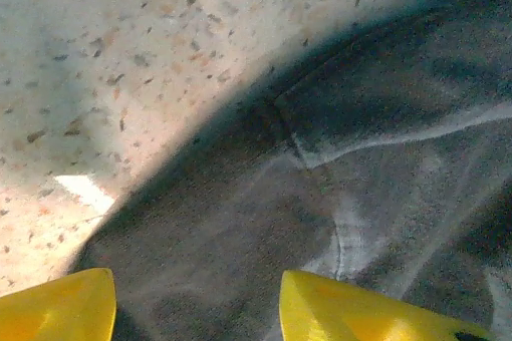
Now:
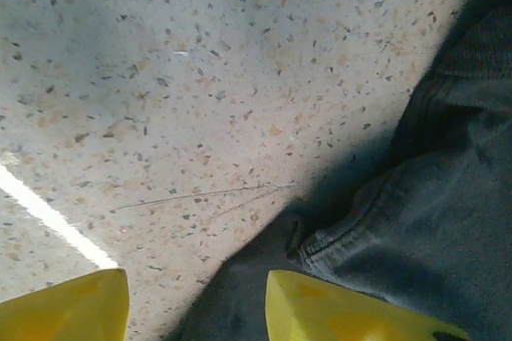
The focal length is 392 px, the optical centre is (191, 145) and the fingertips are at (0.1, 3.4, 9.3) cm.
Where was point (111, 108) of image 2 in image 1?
[73, 98]
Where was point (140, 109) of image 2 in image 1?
[112, 98]
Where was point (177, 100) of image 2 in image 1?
[163, 85]
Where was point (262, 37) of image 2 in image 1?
out of view
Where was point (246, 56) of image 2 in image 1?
[260, 22]
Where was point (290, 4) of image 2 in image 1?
out of view
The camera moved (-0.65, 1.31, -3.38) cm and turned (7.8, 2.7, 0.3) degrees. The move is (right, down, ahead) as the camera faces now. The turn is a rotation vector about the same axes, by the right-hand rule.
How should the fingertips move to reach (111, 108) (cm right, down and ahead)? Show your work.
Match in image 1: (73, 98)
Lens distortion: small
Corrected for the turn = (73, 98) rotated by (-7.8, -2.7, -0.3) degrees = (53, 152)
Disparity in x = 53 - 111 = -58 px
Pixels from centre = 53 - 191 = -138 px
Depth = (focal length × move right - pixels from centre × move ahead) / disparity = (392 × (-0.65) - (-138) × (-3.38)) / (-58) = (-254.8 - 466.44) / (-58) = -721.24 / (-58) = 12.4 cm
Right of the camera = (x - centre x) × depth / focal length = (111 - 191) × 12.4 / 392 = -2.5 cm
Down from the camera = (y - centre y) × depth / focal length = (108 - 145) × 12.4 / 392 = -1.2 cm
From the fingertips = (right, down, depth) - fingertips = (-2.5, -1.2, 12.4) - (0.1, 3.4, 9.3) = (-2.6, -4.6, 3.1) cm
If I closed now, would that point be between the fingertips? no
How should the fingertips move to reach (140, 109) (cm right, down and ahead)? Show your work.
Match in image 1: (112, 98)
Lens distortion: small
Corrected for the turn = (112, 98) rotated by (-7.8, -2.7, -0.3) degrees = (93, 152)
Disparity in x = 93 - 140 = -47 px
Pixels from centre = 93 - 191 = -98 px
Depth = (focal length × move right - pixels from centre × move ahead) / disparity = (392 × (-0.65) - (-98) × (-3.38)) / (-47) = (-254.8 - 331.24) / (-47) = -586.04 / (-47) = 12.5 cm
Right of the camera = (x - centre x) × depth / focal length = (140 - 191) × 12.5 / 392 = -1.6 cm
Down from the camera = (y - centre y) × depth / focal length = (109 - 145) × 12.5 / 392 = -1.1 cm
From the fingertips = (right, down, depth) - fingertips = (-1.6, -1.1, 12.5) - (0.1, 3.4, 9.3) = (-1.7, -4.5, 3.2) cm
If I closed now, would that point be between the fingertips? no
